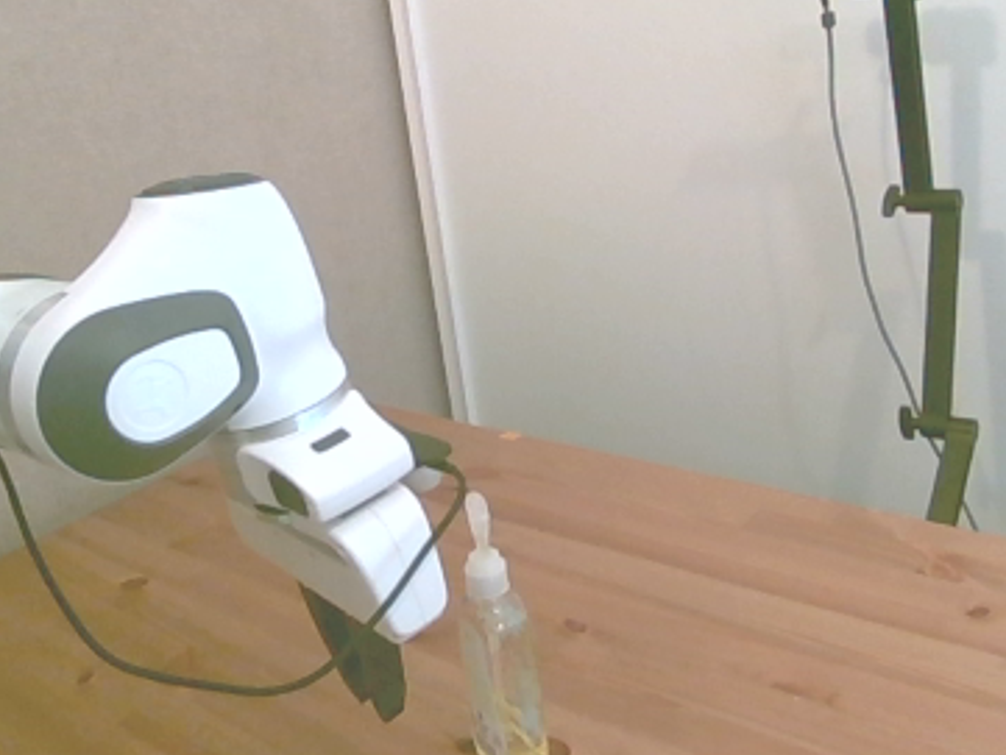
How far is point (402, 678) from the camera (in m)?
0.67
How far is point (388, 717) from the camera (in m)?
0.67
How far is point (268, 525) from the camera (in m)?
0.68
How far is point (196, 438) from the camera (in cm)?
54.0
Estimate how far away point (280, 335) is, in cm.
58.1
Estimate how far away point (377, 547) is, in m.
0.57
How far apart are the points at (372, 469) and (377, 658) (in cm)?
14.8
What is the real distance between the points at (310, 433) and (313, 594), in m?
0.14
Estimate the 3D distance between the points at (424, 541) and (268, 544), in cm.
15.2
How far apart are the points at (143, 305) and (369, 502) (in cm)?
15.6
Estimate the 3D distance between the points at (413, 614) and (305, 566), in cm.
10.0
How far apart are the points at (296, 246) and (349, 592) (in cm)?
19.2
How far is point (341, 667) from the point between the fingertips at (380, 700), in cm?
3.2
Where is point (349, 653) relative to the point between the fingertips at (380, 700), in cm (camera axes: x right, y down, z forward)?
-2.0, -2.9, 0.2
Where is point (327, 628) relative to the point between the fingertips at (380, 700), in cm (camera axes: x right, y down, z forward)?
-3.2, -4.8, -0.8
